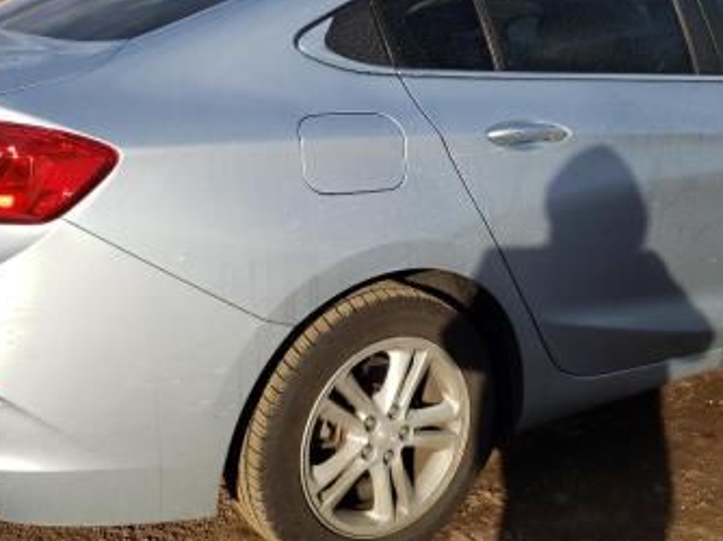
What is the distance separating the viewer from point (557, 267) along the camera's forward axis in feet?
9.38

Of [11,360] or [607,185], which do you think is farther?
[607,185]

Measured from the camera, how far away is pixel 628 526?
302 centimetres

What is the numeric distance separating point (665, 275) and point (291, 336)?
1179mm

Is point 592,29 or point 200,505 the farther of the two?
point 592,29

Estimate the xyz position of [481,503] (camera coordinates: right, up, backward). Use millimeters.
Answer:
(339, -653, -3160)

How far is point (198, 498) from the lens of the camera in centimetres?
253

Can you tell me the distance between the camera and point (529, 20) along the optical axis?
9.57 ft

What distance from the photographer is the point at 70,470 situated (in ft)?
7.77

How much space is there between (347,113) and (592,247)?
799 millimetres

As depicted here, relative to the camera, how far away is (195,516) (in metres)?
2.56

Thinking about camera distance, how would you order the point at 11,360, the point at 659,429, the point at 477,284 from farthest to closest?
the point at 659,429
the point at 477,284
the point at 11,360

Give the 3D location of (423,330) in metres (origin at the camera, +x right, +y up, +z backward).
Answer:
(0.15, -0.14, -2.67)

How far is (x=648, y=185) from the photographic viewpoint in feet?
9.74

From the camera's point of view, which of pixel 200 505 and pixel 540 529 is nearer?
pixel 200 505

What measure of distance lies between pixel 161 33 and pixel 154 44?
0.06 metres

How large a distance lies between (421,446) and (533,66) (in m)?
1.02

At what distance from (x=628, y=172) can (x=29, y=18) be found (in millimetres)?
1685

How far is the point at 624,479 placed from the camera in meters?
3.28

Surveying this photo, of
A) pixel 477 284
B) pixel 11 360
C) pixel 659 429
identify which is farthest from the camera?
pixel 659 429

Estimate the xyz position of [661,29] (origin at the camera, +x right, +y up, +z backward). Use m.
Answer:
(0.86, 0.69, -3.16)

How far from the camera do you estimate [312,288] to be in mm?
2460

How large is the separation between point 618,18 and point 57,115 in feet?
5.32
